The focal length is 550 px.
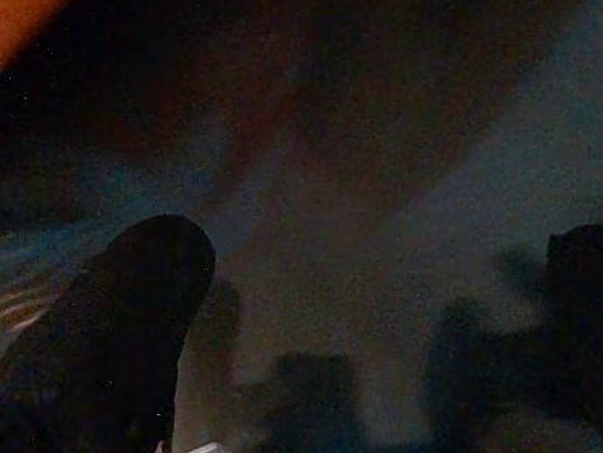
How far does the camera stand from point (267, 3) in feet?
0.535

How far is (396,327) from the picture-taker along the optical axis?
0.143 meters

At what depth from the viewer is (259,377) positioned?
141mm

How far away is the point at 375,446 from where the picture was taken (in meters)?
0.137

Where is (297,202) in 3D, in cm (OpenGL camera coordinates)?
(-0.1, 0.7, -15.1)

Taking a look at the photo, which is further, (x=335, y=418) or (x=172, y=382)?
(x=335, y=418)

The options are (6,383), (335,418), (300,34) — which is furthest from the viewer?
(300,34)

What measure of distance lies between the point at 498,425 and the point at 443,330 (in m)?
0.027

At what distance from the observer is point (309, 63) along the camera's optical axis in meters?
0.159

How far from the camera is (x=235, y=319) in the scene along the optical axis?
0.473ft

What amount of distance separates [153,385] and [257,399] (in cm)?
6.8

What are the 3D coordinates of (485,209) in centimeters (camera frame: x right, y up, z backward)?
(5.1, 0.5, -14.8)

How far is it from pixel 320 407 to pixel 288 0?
0.386ft

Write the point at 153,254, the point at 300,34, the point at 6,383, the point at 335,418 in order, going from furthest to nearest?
the point at 300,34, the point at 335,418, the point at 153,254, the point at 6,383

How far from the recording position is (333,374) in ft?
0.462

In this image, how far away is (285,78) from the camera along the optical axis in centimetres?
15.8

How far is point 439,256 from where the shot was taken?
14.7cm

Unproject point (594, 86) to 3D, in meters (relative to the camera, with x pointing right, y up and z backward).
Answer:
(0.086, 0.041, -0.153)

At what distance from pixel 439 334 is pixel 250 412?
0.053m

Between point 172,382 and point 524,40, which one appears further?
point 524,40

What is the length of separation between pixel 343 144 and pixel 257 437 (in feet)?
0.265

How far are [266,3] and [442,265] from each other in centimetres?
9.4
